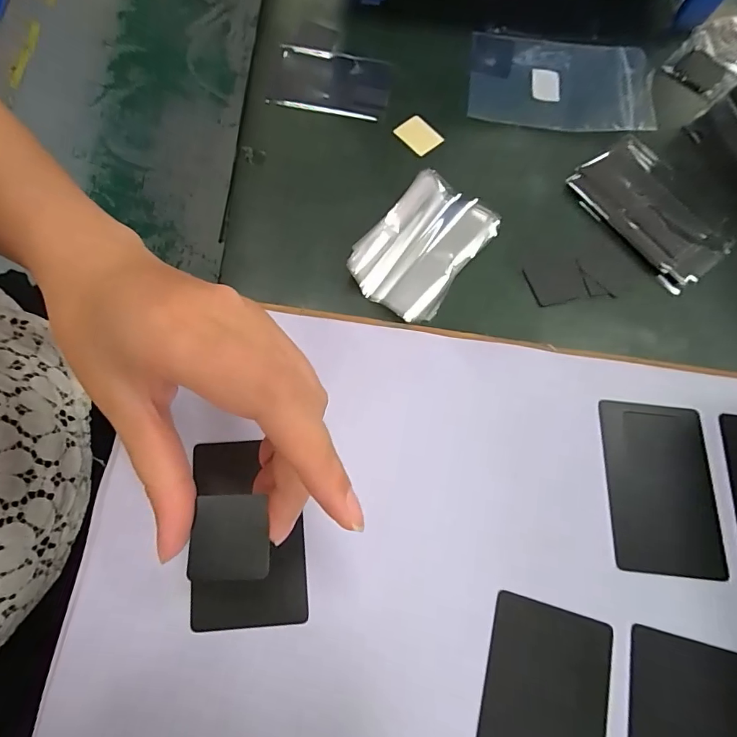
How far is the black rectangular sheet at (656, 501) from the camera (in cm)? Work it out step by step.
Opposite edges: (652, 405), (672, 576)
Real span ≈ 8.8 cm
Span in pixels = √((672 − 652)² + (576 − 405)²) = 172 px
Focal length ≈ 440 px
Distance from the camera = focal length × real span ÷ span in pixels = 440 × 8.8 ÷ 172 = 22.5 cm
